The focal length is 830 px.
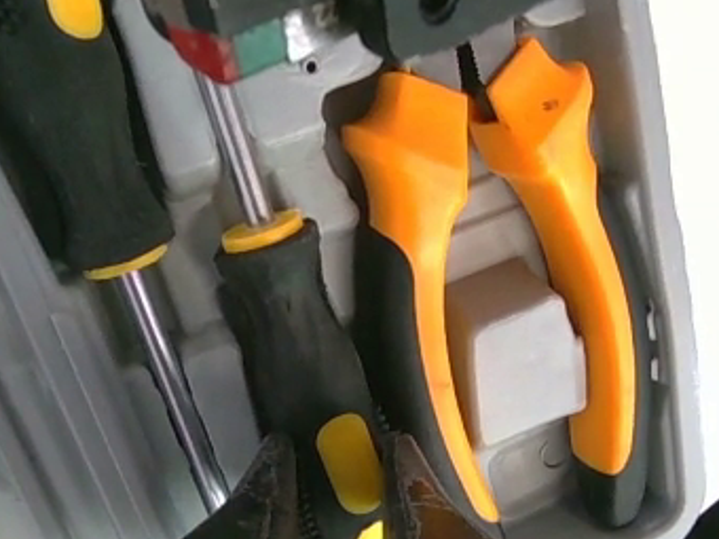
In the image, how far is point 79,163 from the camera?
4.77 inches

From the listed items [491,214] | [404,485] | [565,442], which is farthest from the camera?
[565,442]

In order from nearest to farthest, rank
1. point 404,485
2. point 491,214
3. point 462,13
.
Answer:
point 462,13 < point 404,485 < point 491,214

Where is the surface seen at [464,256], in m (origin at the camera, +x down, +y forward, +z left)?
(-0.002, 0.164, -0.021)

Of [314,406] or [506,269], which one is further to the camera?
[506,269]

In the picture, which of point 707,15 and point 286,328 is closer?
point 286,328

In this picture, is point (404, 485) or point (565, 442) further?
point (565, 442)

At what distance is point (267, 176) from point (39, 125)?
3.7cm

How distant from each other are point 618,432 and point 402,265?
0.208ft

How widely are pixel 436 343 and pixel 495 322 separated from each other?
1.6 cm

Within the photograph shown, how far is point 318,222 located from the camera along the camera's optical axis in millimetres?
147

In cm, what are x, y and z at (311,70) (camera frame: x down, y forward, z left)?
(-3.2, 13.9, 0.8)

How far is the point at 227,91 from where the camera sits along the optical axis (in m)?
0.133

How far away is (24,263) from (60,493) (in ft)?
0.133

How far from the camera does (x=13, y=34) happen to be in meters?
0.115

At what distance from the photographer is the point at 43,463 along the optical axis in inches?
5.26

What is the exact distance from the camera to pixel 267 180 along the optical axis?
0.140 m

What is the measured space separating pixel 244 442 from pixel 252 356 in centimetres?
1.8

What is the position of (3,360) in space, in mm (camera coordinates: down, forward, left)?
(14, 127, 56)

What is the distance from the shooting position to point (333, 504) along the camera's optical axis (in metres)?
0.139

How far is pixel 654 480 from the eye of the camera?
0.180 metres

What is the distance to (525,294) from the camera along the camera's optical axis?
16.2 cm

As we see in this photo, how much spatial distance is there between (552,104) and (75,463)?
10.3cm
